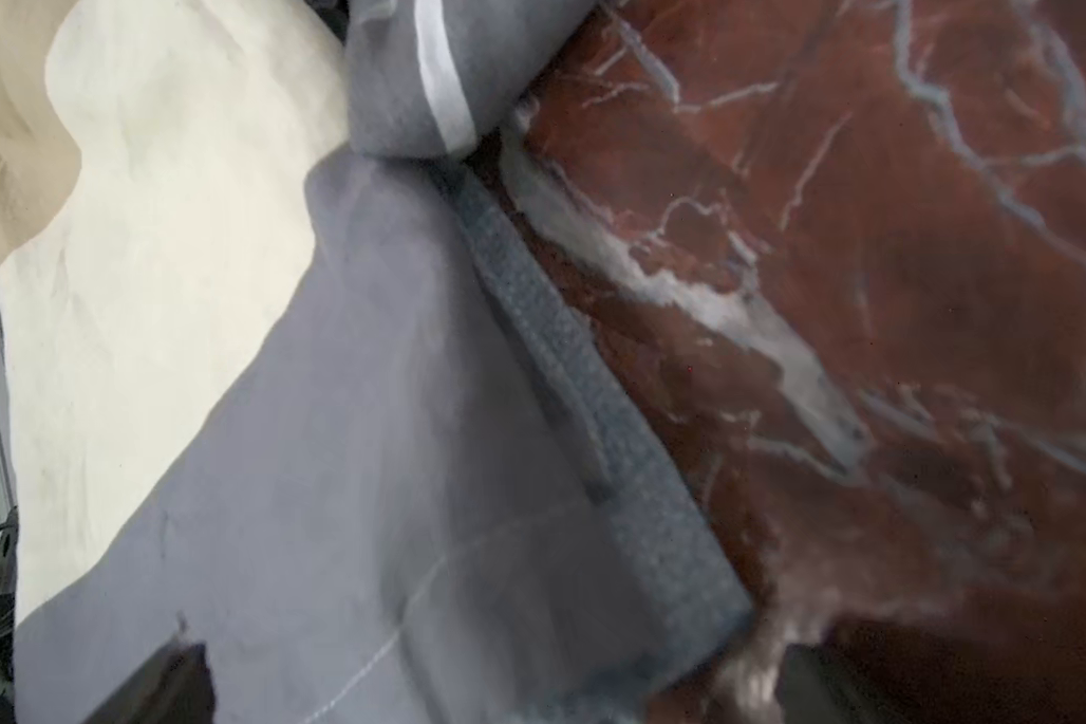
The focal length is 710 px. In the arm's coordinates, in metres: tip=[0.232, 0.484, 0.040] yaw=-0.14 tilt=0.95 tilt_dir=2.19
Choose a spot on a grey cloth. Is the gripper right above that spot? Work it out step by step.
Grey cloth: pixel (426, 545)
Where the gripper would land: (626, 622)
Error right in the image ≈ -0.017 m
Error up in the image ≈ 0.013 m
Image right, in the arm's axes = (cos(yaw), sin(yaw)) = (cos(-0.14), sin(-0.14)) = (0.990, -0.140)
Image up, in the arm's axes = (-sin(yaw), cos(yaw)) = (0.140, 0.990)
Move = error right × image right + error up × image up = -0.017 × (0.990, -0.140) + 0.013 × (0.140, 0.990) = (-0.015, 0.015) m
Goal = tip + move = (0.232, 0.484) + (-0.015, 0.015) = (0.217, 0.499) m
Length of the move = √((-0.015)² + 0.015²) = 0.021 m
Lined up (within 0.02 m)? 0.021 ≥ 0.02, so no
